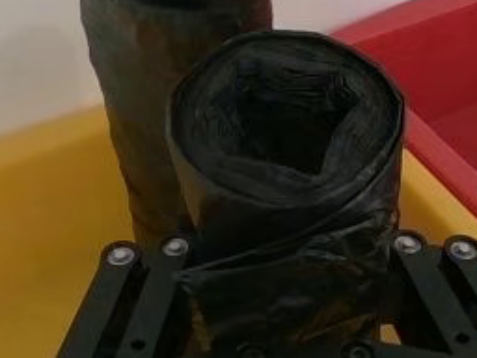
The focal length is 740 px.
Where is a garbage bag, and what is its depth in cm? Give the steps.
Position in the image: (286, 125)
Edge pixels: (182, 190), (397, 185)
Apparent size = √((397 - 182)² + (190 - 185)²) = 215 px
True size ≈ 4.0 cm
Depth = focal length · true size / apparent size = 740 · 4.0 / 215 = 13.8 cm
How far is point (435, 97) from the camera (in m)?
0.351
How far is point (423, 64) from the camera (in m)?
0.332
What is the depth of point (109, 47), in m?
0.170
